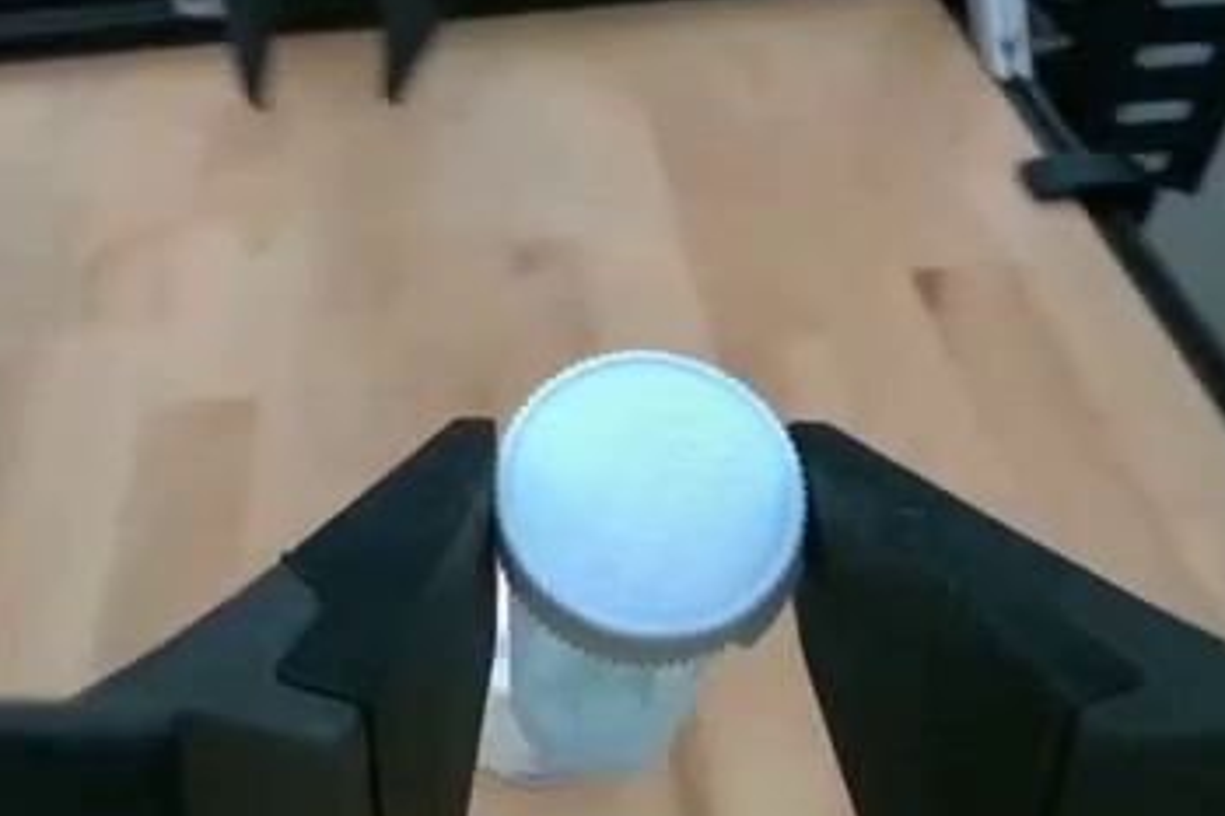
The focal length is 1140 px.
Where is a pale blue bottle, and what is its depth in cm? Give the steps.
Location: (631, 541)
Edges: (503, 560), (796, 578)
Size in pixels = √((796 - 503)² + (578 - 560)²) = 294 px
Actual size ≈ 2.3 cm
Distance from the camera = focal length × actual size / size in pixels = 1140 × 2.3 / 294 = 8.9 cm
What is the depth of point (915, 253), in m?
0.503
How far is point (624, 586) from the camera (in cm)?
8.7
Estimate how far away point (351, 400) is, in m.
0.458
